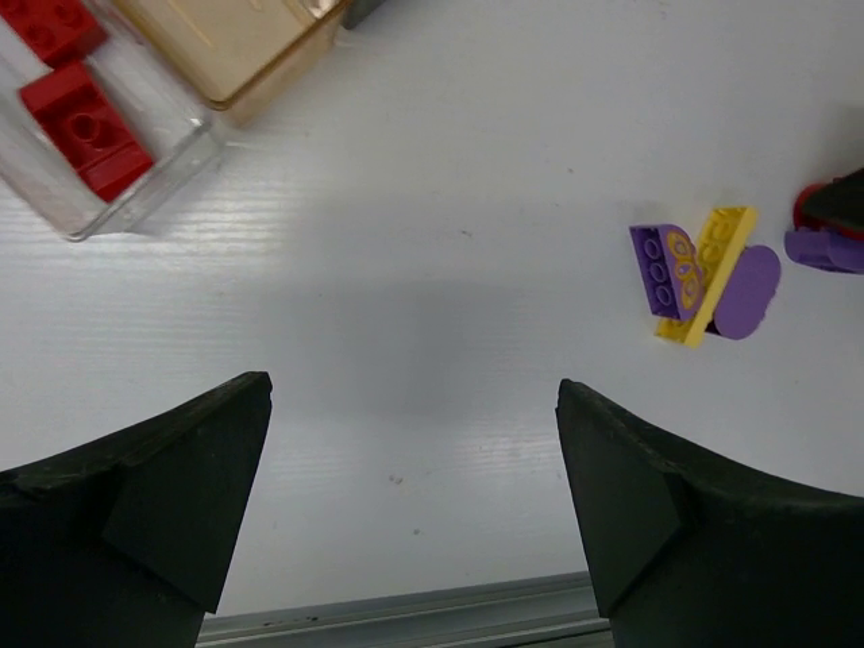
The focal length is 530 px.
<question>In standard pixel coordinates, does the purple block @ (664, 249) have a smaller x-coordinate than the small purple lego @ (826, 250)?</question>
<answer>yes</answer>
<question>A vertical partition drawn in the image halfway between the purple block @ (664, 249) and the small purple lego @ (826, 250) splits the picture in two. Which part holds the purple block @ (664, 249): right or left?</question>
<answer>left</answer>
